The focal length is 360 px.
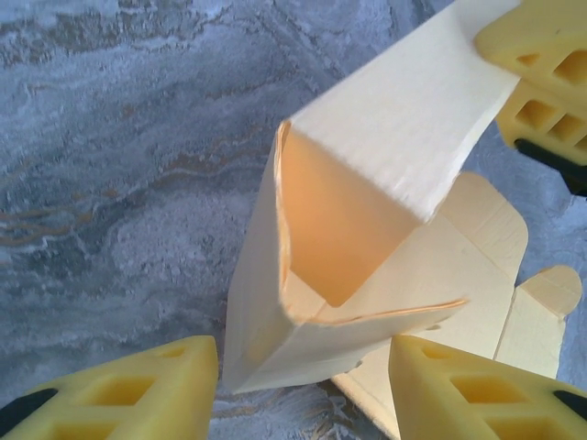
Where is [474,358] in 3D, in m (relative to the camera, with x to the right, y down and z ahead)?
(0.037, 0.029, 0.075)

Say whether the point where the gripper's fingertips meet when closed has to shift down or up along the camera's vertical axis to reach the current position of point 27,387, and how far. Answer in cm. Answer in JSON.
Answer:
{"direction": "down", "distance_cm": 2.3}

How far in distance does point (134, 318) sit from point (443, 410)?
125mm

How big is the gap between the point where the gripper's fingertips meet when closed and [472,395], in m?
0.04

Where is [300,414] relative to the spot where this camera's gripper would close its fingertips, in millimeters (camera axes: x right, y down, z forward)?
(0, 51, 65)

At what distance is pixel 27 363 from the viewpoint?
126 mm

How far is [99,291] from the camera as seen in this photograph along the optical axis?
145 mm

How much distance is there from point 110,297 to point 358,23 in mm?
291

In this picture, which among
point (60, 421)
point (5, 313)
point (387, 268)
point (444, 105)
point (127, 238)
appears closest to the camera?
point (60, 421)

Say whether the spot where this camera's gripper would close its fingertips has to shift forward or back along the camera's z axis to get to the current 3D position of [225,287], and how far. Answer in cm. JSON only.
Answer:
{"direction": "forward", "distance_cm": 7.4}

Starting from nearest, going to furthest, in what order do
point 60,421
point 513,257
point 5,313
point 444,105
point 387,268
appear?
point 60,421 → point 444,105 → point 5,313 → point 387,268 → point 513,257

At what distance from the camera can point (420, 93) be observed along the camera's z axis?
0.329 ft

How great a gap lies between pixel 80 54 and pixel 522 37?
0.20 meters

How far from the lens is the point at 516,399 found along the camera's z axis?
0.06 m

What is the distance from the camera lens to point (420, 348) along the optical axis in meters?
0.08

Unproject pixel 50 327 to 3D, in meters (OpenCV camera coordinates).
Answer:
(-0.092, 0.040, 0.133)

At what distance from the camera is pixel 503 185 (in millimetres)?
302

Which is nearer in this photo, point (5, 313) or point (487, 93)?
point (487, 93)

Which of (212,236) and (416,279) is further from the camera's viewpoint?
(416,279)

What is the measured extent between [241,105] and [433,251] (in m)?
0.15

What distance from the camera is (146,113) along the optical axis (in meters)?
0.19

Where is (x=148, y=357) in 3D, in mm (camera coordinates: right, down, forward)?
(-32, 29, 76)

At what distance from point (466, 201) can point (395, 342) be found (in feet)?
0.68

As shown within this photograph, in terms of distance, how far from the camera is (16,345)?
0.415 ft

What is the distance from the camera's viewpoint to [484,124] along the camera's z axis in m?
0.10

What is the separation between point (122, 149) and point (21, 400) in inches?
5.31

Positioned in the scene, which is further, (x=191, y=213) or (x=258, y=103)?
(x=258, y=103)
